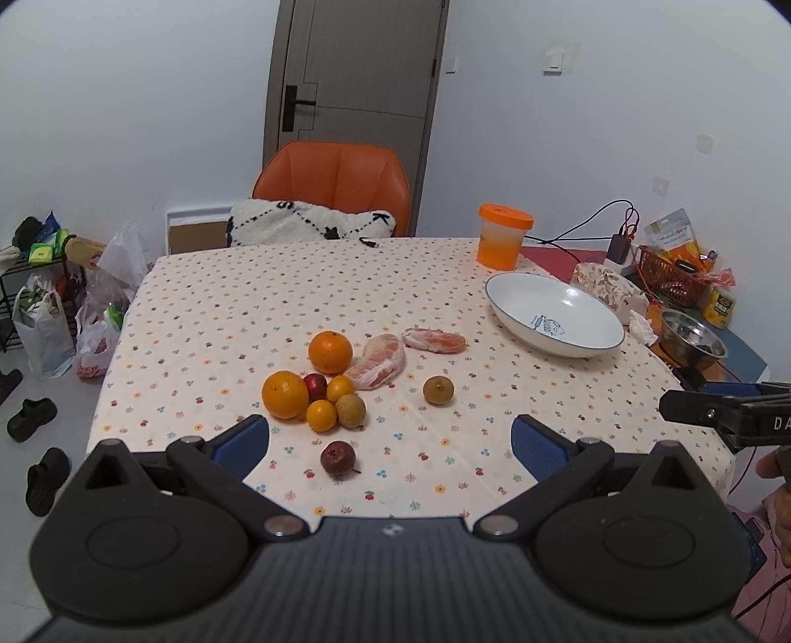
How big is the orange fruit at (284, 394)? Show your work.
Physical size ~ 3.9 cm
Endpoints: (276, 372), (293, 417)
Size in the image = sqrt((293 - 276)**2 + (417 - 372)**2) = 48 px
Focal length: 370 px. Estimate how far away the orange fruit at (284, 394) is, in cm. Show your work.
Depth = focal length * physical size / size in the image = 370 * 3.9 / 48 = 30.1 cm
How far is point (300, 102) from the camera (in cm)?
146.1
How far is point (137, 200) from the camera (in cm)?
135.7
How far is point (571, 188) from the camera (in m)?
1.09
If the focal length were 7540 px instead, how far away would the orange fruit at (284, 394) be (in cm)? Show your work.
Depth = focal length * physical size / size in the image = 7540 * 3.9 / 48 = 612.6 cm
